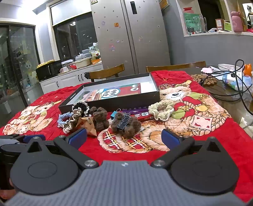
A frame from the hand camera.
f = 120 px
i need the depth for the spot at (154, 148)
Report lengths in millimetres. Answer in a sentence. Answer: The spot at (154, 148) is at a depth of 182 mm.
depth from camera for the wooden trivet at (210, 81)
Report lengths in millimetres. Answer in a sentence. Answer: Along the camera's viewing axis, the wooden trivet at (210, 81) is 409 mm out.
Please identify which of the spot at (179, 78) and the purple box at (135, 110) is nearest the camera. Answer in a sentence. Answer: From the camera's viewpoint, the closer of the spot at (179, 78) and the purple box at (135, 110) is the purple box at (135, 110).
